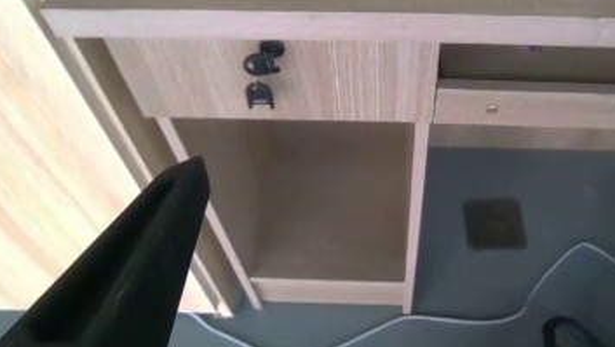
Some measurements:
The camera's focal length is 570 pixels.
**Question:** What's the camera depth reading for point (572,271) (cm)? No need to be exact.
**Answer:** 103

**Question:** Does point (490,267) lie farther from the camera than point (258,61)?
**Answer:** Yep

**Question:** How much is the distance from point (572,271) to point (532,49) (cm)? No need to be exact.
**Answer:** 67

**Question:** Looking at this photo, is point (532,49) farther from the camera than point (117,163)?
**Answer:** Nope

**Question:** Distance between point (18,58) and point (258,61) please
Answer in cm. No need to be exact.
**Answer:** 21

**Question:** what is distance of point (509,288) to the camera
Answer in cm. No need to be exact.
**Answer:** 103

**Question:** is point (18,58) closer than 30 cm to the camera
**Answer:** Nope

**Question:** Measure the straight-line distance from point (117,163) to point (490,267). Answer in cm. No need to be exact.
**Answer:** 71

